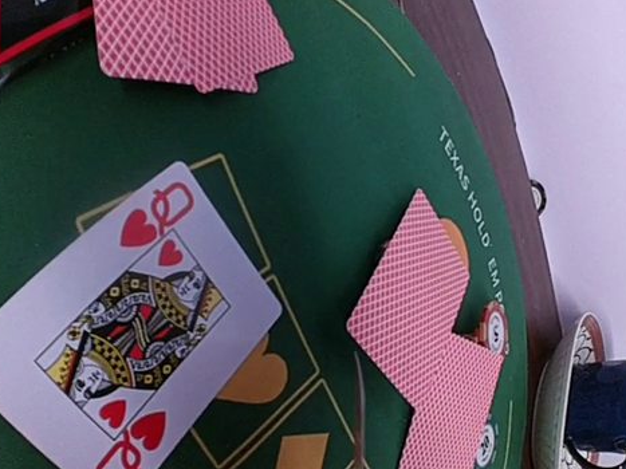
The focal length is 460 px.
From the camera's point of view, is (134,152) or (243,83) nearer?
(134,152)

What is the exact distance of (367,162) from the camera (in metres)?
0.203

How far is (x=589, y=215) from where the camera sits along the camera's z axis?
1.278 feet

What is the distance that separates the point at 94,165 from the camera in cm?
11.7

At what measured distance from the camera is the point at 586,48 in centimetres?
33.5

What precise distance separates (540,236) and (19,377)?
16.27 inches

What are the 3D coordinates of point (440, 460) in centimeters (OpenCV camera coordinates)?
(6.4, 11.7, 20.8)

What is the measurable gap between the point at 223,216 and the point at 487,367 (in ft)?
0.566

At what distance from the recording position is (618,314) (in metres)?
0.399

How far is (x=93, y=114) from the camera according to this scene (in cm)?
11.7

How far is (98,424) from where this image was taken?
4.20 inches

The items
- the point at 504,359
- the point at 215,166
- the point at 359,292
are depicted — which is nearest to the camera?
the point at 215,166

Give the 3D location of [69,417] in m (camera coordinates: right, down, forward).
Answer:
(-0.065, 0.047, 0.101)

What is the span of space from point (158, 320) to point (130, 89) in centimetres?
6.9

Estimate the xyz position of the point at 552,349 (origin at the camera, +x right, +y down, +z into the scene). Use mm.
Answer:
(231, 110, 387)

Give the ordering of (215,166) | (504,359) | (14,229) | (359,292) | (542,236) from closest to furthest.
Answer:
(14,229), (215,166), (359,292), (504,359), (542,236)

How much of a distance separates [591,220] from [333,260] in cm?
33.9

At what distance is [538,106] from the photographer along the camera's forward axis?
385mm

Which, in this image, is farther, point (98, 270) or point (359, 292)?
point (359, 292)

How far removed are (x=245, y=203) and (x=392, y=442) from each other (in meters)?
0.127

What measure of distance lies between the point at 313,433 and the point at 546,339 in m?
0.302

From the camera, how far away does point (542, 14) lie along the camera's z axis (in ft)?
1.141
